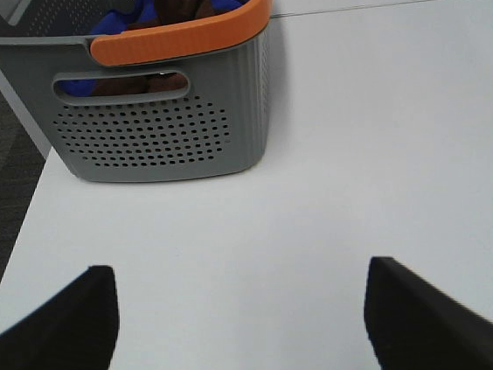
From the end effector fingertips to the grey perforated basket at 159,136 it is 0.319 metres.
